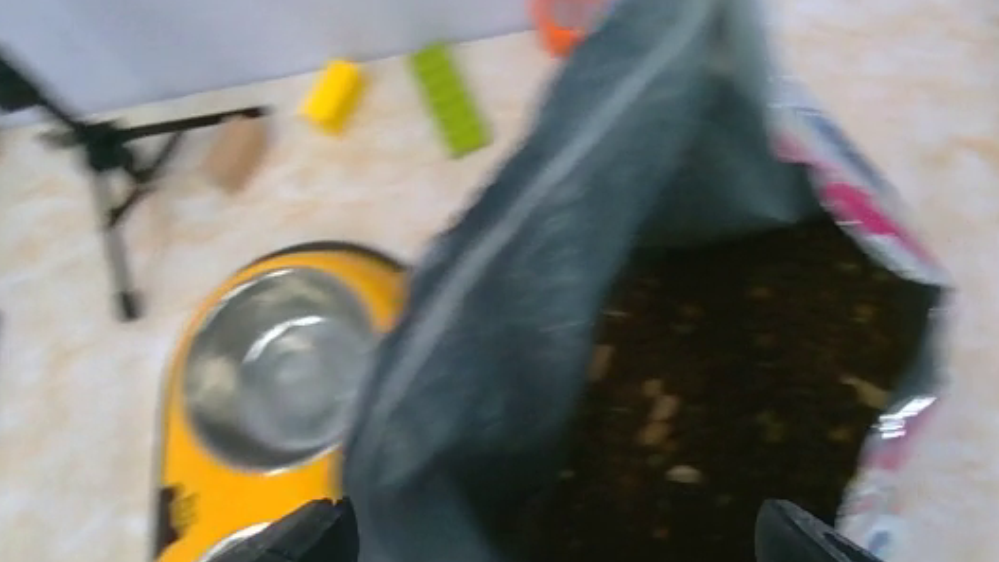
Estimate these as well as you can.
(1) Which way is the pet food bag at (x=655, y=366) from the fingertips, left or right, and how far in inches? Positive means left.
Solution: -2
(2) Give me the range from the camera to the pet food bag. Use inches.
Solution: 17
